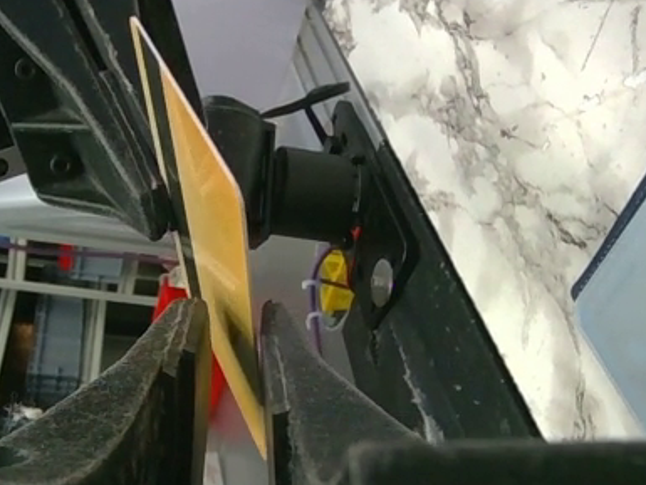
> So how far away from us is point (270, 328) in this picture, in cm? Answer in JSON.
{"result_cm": 12}
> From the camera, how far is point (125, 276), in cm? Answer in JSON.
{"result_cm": 270}
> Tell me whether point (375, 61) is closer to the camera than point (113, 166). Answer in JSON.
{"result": false}
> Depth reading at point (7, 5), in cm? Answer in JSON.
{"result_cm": 18}
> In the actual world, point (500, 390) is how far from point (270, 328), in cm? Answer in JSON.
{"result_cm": 24}
